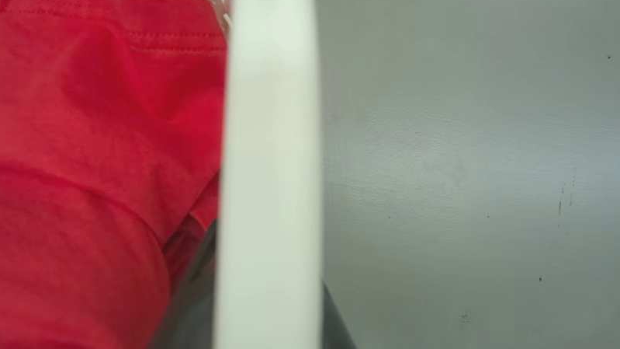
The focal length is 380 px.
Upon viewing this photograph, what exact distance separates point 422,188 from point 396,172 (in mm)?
25

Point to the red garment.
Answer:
[25, 179]

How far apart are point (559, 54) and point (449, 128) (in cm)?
11.2

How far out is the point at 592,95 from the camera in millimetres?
349

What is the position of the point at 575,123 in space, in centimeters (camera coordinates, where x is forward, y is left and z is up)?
(33.8, -21.4, 4.0)

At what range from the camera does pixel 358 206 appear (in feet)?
1.12

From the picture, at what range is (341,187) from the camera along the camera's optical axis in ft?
1.12

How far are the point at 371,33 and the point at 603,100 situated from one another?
0.20 metres

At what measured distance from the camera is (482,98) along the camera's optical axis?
350mm

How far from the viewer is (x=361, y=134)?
1.145 ft

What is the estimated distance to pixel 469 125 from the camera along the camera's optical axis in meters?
0.34

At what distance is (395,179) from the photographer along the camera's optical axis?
1.110 feet

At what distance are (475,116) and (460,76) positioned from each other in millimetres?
38

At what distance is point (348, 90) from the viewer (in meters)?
0.35

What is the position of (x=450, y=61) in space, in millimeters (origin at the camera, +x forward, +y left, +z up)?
(357, -119, 96)
